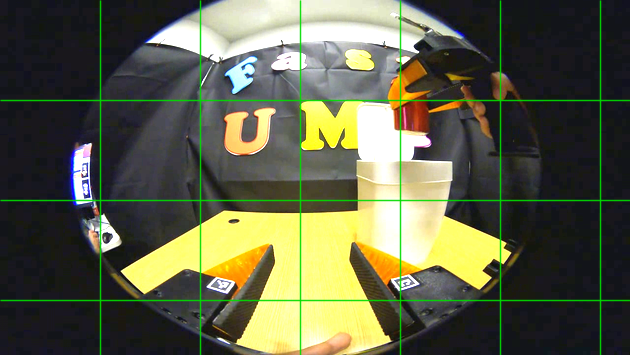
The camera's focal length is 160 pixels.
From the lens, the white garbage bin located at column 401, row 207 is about 0.237 m away.
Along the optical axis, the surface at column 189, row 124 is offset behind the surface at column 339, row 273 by 0.368 m.
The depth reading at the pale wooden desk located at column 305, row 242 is 0.445 m.
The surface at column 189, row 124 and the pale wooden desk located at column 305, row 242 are 0.944 m apart.
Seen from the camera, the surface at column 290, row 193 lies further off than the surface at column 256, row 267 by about 0.622 m.
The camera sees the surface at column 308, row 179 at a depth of 0.708 m.
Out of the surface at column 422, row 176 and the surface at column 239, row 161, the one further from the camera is the surface at column 239, row 161.
